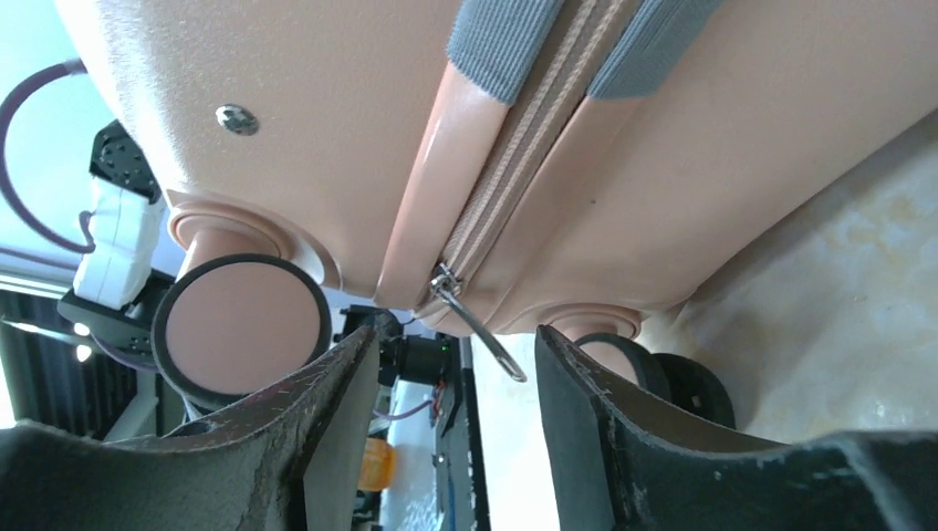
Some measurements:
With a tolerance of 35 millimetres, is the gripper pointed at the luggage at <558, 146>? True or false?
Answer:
False
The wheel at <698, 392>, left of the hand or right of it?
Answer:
Confirmed: right.
